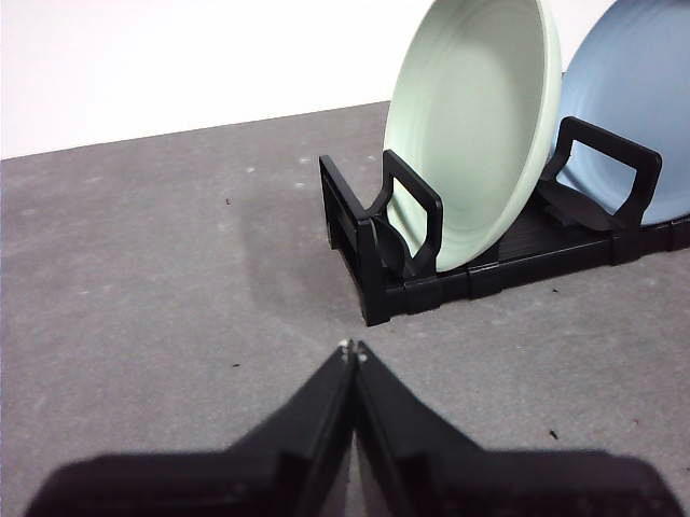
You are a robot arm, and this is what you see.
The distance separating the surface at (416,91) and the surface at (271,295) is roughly 199 mm.
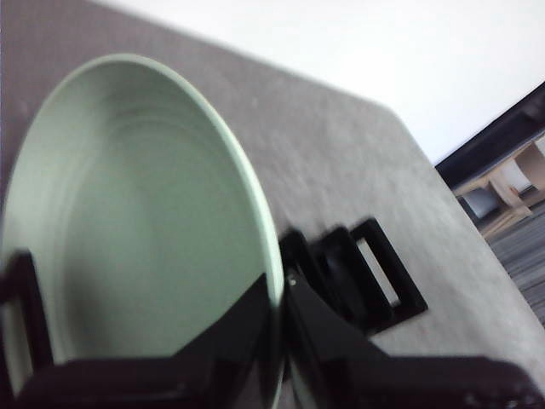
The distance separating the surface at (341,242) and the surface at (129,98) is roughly 286 mm.
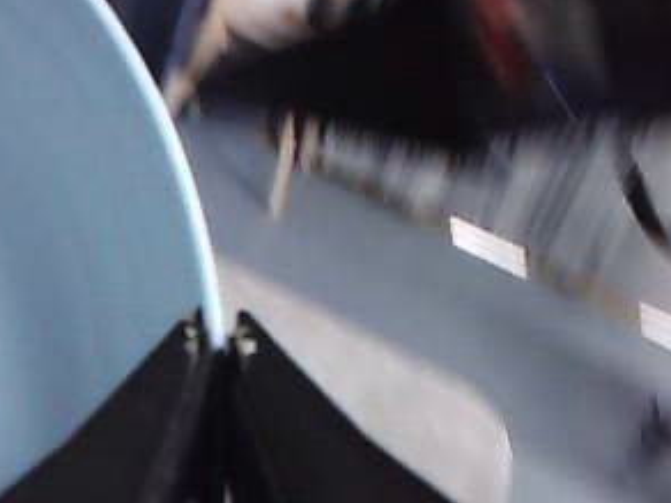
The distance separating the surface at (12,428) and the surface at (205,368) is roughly 73 mm.
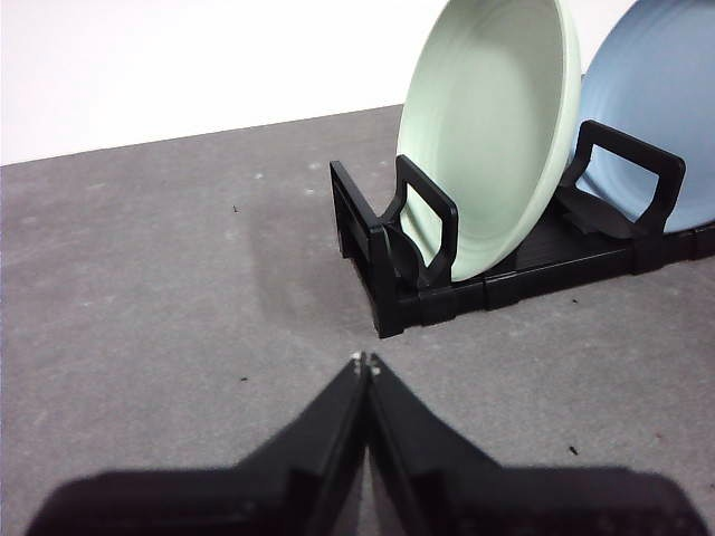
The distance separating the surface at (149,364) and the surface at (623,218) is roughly 343 mm.
